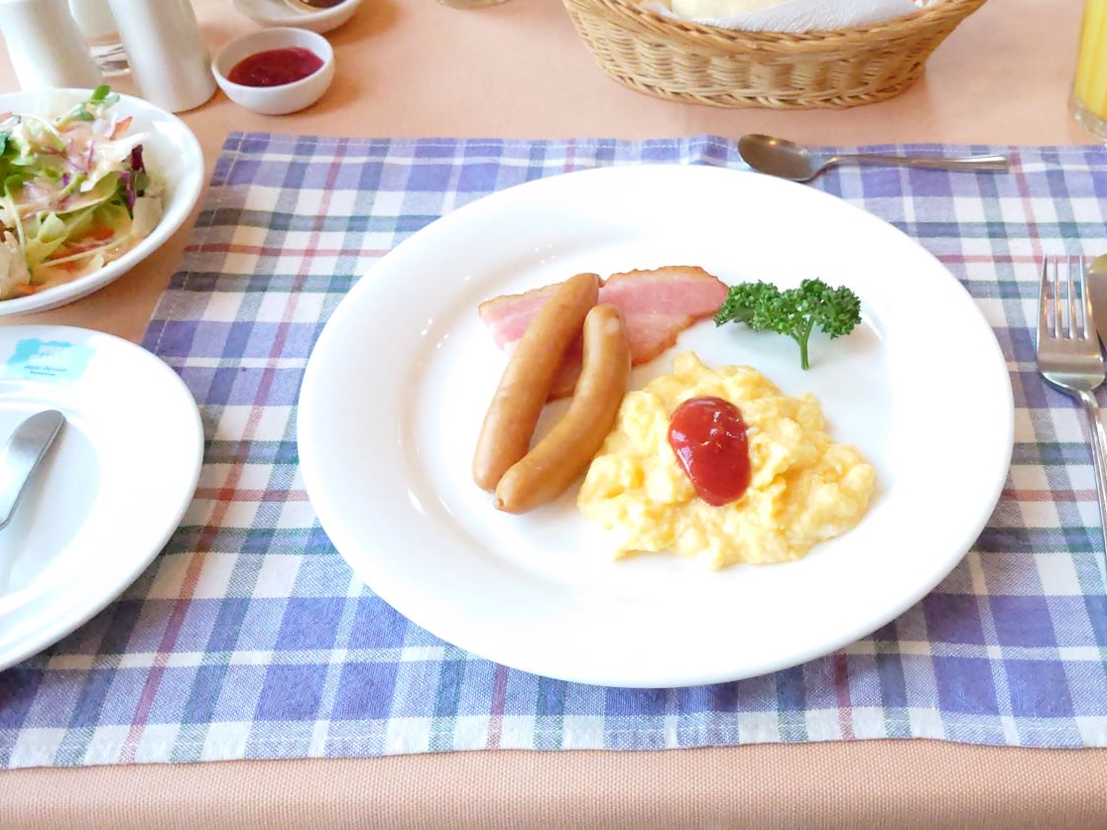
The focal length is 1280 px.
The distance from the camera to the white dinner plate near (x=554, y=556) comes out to 43 cm.
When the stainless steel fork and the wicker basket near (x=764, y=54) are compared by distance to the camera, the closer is the stainless steel fork.
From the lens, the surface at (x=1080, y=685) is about 41 cm away.
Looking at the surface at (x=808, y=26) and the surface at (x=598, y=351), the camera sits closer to the surface at (x=598, y=351).
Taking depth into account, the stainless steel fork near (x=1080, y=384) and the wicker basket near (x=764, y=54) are 21 cm apart.
